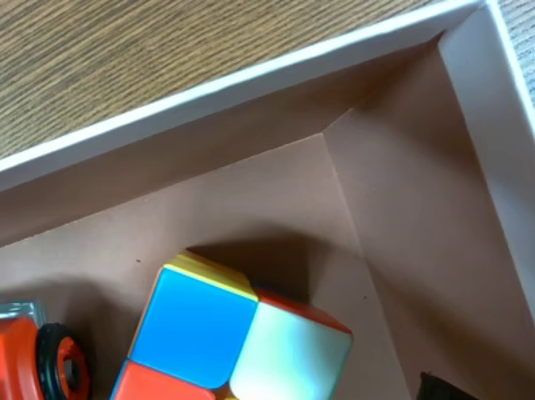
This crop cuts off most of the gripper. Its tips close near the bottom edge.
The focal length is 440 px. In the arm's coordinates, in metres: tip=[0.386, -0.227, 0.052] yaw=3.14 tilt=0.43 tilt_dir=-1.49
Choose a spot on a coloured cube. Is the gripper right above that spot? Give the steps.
Coloured cube: at (289, 369)
Spot straight below the gripper: (204, 382)
Gap right in the image ≈ 0.021 m
Gap up in the image ≈ 0.003 m
Image right, in the arm's axes = (cos(yaw), sin(yaw)) = (cos(3.14), sin(3.14)) = (-1.000, 0.002)
Image up, in the arm's axes = (-sin(yaw), cos(yaw)) = (-0.002, -1.000)
Move = gap right × image right + gap up × image up = 0.021 × (-1.000, 0.002) + 0.003 × (-0.002, -1.000) = (-0.021, -0.003) m
Goal = tip + move = (0.386, -0.227) + (-0.021, -0.003) = (0.365, -0.230) m
Length of the move = √((-0.021)² + (-0.003)²) = 0.021 m
Lined up (within 0.02 m)? 0.021 ≥ 0.02, so no
